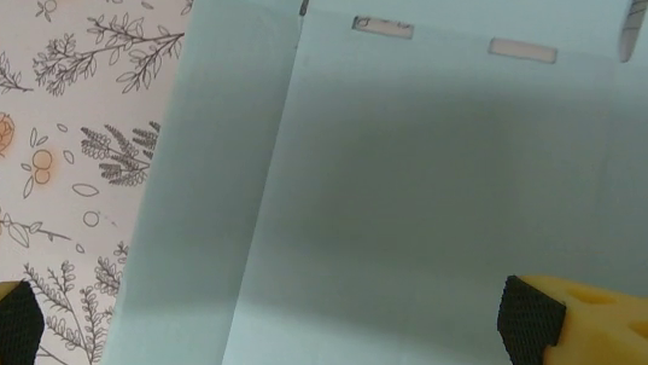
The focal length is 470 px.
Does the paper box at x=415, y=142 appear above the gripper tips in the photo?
Yes.
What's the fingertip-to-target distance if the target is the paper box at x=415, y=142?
The paper box at x=415, y=142 is 8.3 cm away.
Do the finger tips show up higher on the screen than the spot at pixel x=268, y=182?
No.
